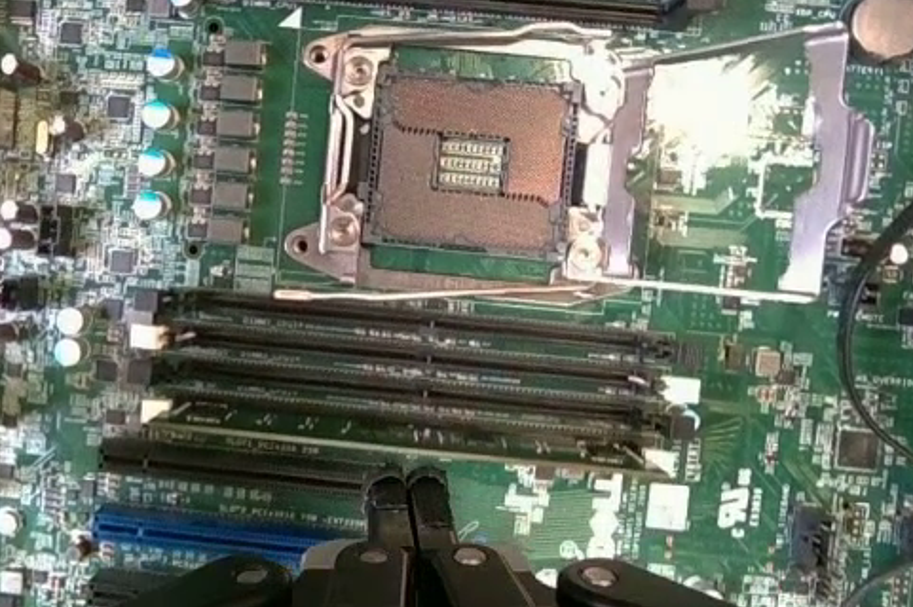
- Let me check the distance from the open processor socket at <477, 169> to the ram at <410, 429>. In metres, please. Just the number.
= 0.079
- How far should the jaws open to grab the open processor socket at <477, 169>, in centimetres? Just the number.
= 7.9
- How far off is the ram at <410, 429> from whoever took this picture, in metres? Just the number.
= 0.221
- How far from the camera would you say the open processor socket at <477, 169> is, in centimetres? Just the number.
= 21.8
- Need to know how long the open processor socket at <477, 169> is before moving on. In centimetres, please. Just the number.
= 13.3
